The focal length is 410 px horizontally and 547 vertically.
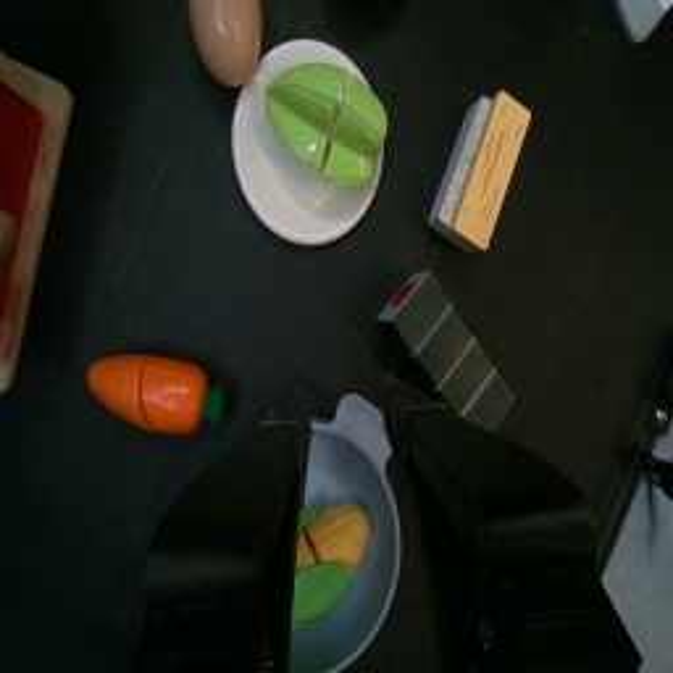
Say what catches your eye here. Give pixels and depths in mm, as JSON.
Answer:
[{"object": "pale blue bowl", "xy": [382, 558], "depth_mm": 278}]

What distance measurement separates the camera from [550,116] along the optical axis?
12.06 inches

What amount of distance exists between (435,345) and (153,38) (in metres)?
0.235

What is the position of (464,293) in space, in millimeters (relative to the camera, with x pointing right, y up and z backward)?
(93, 26, -304)

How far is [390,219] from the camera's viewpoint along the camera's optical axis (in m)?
0.293

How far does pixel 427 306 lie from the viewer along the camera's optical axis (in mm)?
272

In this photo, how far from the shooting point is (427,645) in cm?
32.7

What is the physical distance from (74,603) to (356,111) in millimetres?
312

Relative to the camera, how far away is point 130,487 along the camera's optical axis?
282mm

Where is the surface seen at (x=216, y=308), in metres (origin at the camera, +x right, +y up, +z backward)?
(-0.082, 0.016, -0.280)

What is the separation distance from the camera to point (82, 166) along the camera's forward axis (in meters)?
0.262

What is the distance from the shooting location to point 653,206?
1.063 ft

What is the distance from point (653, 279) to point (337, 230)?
0.258 meters

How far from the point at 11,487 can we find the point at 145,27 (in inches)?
9.53

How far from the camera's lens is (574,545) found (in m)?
0.071
